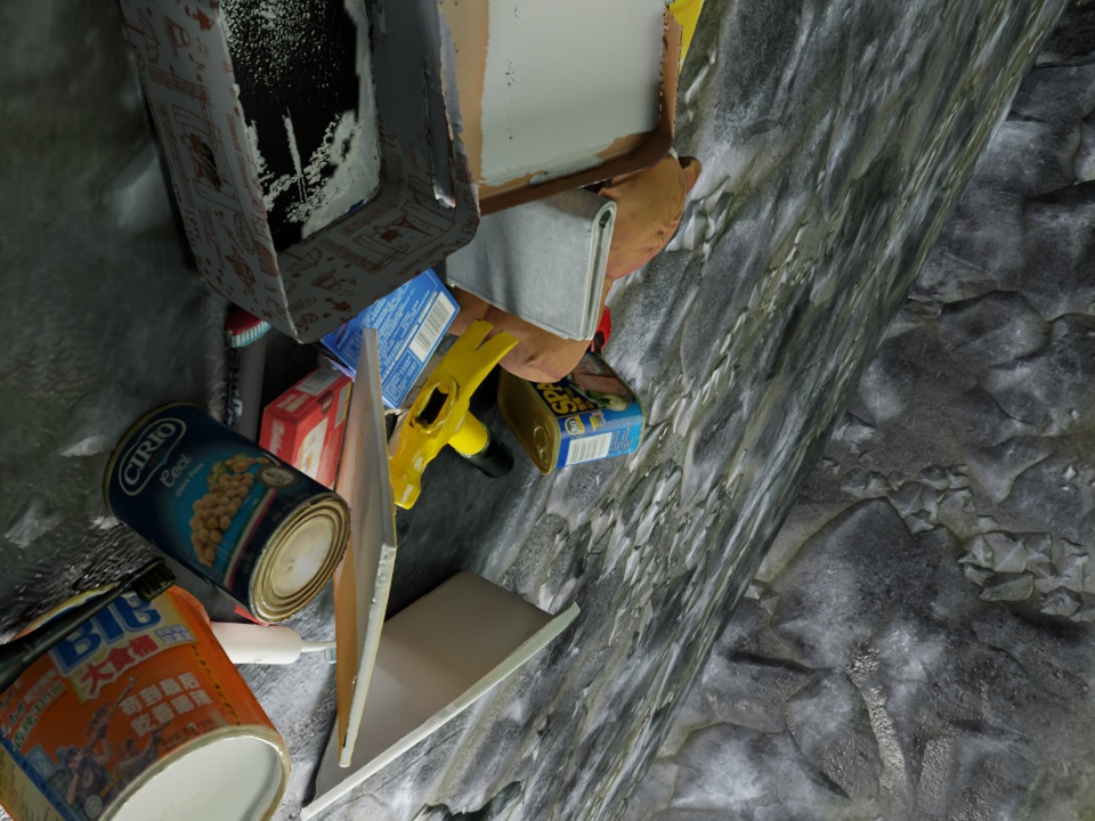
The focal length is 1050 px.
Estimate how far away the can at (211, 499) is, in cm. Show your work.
Edge pixels: (116, 444), (330, 578)
Real span across the view ≈ 13.2 cm
Span in the image = √((330 − 116)² + (578 − 444)²) = 252 px
Depth = focal length × real span ÷ span in the image = 1050 × 13.2 ÷ 252 = 55.0 cm
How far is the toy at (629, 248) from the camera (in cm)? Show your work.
Edge pixels: (451, 333), (699, 161)
Real span across the view ≈ 21.4 cm
Span in the image = √((699 − 451)² + (333 − 161)²) = 302 px
Depth = focal length × real span ÷ span in the image = 1050 × 21.4 ÷ 302 = 74.4 cm
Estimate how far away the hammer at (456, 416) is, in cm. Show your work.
Edge pixels: (514, 337), (397, 506)
Real span across the view ≈ 14.9 cm
Span in the image = √((514 − 397)² + (506 − 337)²) = 206 px
Depth = focal length × real span ÷ span in the image = 1050 × 14.9 ÷ 206 = 75.9 cm
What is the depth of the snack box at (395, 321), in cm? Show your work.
Edge pixels: (318, 347), (440, 265)
Real span across the view ≈ 9.1 cm
Span in the image = √((440 − 318)² + (347 − 265)²) = 147 px
Depth = focal length × real span ÷ span in the image = 1050 × 9.1 ÷ 147 = 65.0 cm
